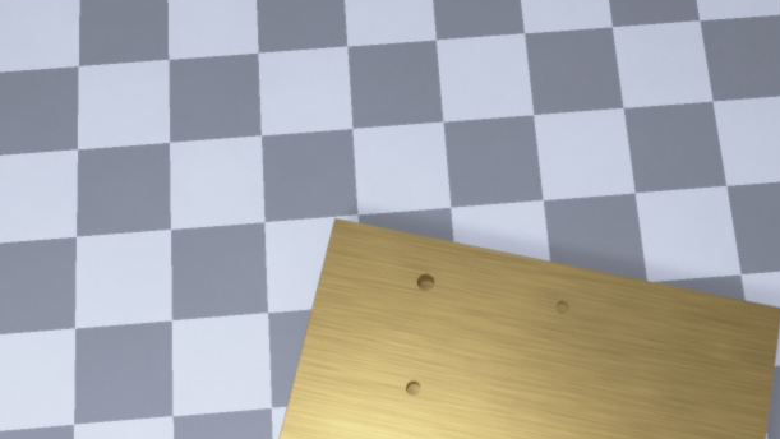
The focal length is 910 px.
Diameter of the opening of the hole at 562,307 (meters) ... 0.006
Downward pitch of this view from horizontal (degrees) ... 71
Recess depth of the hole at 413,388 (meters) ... 0.010
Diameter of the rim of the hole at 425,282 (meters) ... 0.008
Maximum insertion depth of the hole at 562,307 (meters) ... 0.004
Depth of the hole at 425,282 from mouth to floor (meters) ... 0.012
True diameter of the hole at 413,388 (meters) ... 0.007
